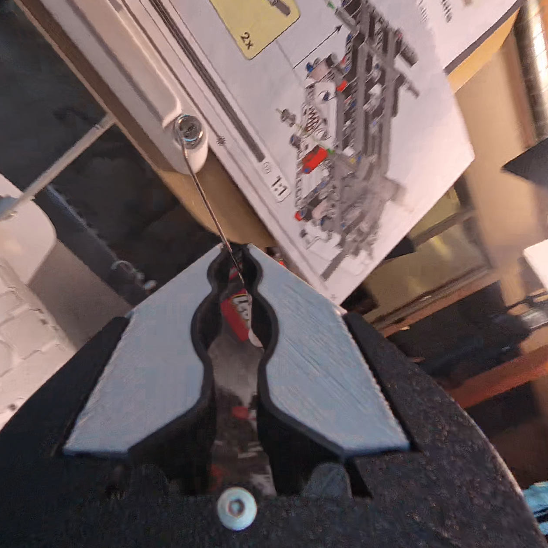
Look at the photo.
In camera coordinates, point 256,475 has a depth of 0.24 metres.
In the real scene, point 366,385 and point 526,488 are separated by 6.94 metres, point to point.
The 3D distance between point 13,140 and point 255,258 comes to 1.77 metres.
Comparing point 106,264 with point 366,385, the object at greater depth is point 106,264.
